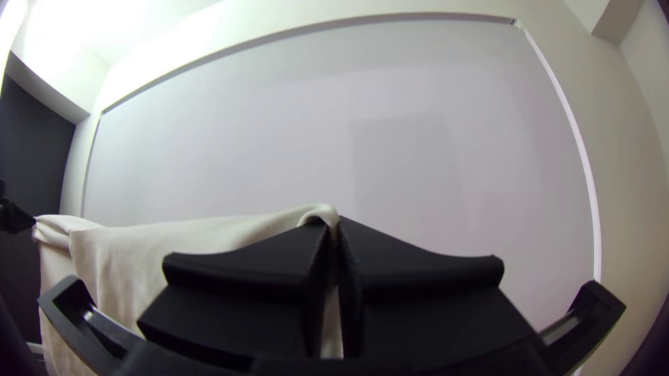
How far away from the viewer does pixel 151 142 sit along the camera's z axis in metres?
0.607

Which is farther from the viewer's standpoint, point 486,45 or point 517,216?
point 486,45

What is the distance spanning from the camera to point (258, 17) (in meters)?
0.655

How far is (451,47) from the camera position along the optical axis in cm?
55.0

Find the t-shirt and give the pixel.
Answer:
(160, 243)

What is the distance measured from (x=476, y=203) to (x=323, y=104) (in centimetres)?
40.4

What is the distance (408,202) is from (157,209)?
2.151ft

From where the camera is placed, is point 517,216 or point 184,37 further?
point 184,37

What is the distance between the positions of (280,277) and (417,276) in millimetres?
25

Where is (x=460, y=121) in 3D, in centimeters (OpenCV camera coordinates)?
(28.4, -8.7, 48.7)

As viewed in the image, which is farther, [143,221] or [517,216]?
[143,221]

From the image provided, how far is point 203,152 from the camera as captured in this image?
1.835ft

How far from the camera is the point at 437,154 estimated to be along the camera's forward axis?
0.474 meters

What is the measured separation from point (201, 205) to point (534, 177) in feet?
2.653

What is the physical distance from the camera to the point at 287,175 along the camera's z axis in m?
0.508

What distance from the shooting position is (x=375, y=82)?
0.544m

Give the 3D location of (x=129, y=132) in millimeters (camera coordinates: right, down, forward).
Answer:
(-766, -101, 645)

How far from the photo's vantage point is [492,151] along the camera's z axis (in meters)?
0.456
